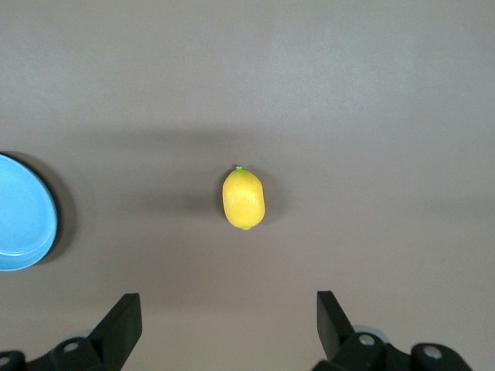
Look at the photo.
Would the lemon go between two walls 3.1 cm apart? Format: JSON -> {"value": false}
Longest side of the lemon — how long in centimeters? Format: JSON -> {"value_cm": 9.1}
what is distance of the lemon to the camera
(Unit: centimeters) Format: JSON -> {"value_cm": 39.9}
